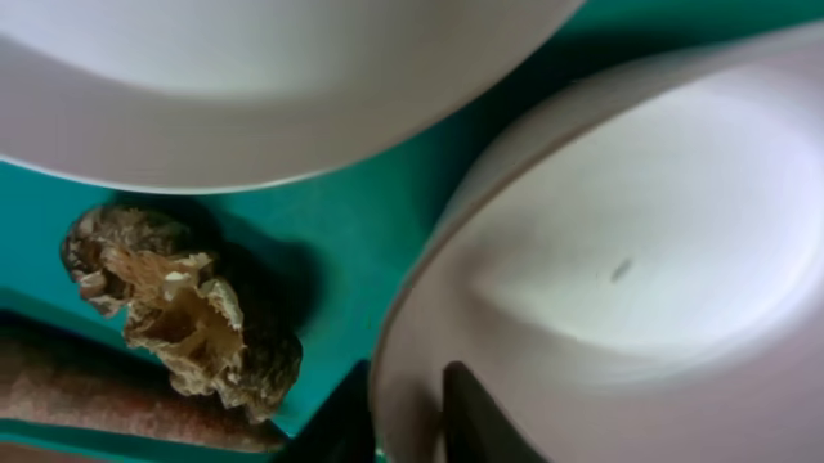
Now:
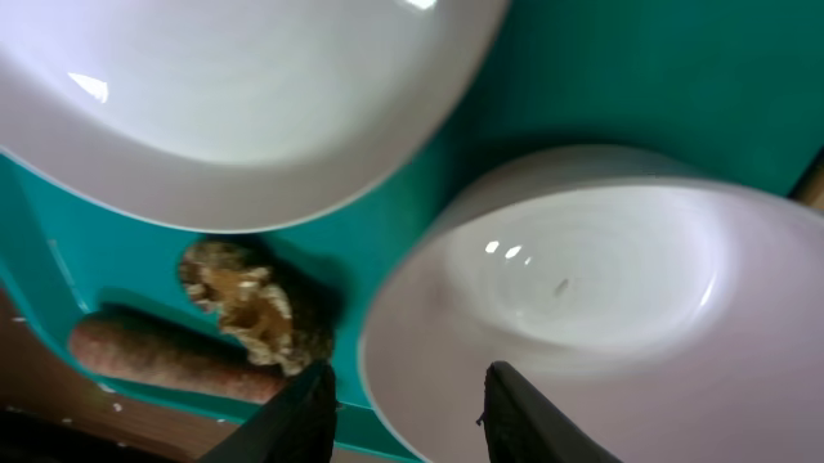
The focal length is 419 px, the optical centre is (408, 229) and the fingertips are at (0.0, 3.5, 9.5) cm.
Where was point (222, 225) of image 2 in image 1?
[151, 180]
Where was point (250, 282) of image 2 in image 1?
[182, 273]
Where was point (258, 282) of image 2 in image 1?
[194, 274]
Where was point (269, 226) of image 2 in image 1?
[223, 188]
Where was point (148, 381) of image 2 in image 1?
[5, 413]
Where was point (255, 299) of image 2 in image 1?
[188, 298]
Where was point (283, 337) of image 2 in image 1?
[230, 357]
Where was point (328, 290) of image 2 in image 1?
[295, 289]
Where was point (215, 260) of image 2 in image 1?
[129, 237]
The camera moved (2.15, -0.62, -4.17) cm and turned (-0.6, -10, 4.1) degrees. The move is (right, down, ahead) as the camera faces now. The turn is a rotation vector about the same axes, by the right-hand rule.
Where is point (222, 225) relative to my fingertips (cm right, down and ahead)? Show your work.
Same point in image 1: (151, 180)
Lens distortion: small
Corrected for the turn = (151, 180) rotated by (0.6, 10, -4.1) degrees = (240, 194)
Disparity in y = 194 - 225 = -31 px
Pixels from centre = 194 - 229 = -35 px
Depth = (focal length * move down - pixels from centre * move ahead) / disparity = (419 * (-0.62) - (-35) * (-4.17)) / (-31) = (-259.78 - 145.95) / (-31) = -405.73 / (-31) = 13.1 cm
Right of the camera = (x - centre x) * depth / focal length = (222 - 408) * 13.1 / 419 = -5.8 cm
Down from the camera = (y - centre y) * depth / focal length = (225 - 229) * 13.1 / 419 = -0.1 cm
From the fingertips = (right, down, depth) - fingertips = (-5.8, -0.1, 13.1) - (0.0, 3.5, 9.5) = (-5.8, -3.6, 3.6) cm
Would closing now pinch that exact spot? no
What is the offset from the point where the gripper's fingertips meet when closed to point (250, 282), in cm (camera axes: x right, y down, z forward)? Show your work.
Same point in image 1: (182, 273)
Lens distortion: small
Corrected for the turn = (182, 273) rotated by (0.6, 10, -4.1) degrees = (272, 278)
Disparity in x = 272 - 250 = 22 px
Pixels from centre = 272 - 408 = -136 px
Depth = (focal length * move right - pixels from centre * move ahead) / disparity = (419 * 2.15 - (-136) * (-4.17)) / 22 = (900.85 - 567.12) / 22 = 333.73 / 22 = 15.2 cm
Right of the camera = (x - centre x) * depth / focal length = (250 - 408) * 15.2 / 419 = -5.7 cm
Down from the camera = (y - centre y) * depth / focal length = (282 - 229) * 15.2 / 419 = 1.9 cm
From the fingertips = (right, down, depth) - fingertips = (-5.7, 1.9, 15.2) - (0.0, 3.5, 9.5) = (-5.7, -1.6, 5.7) cm
Would closing now pinch that exact spot? no
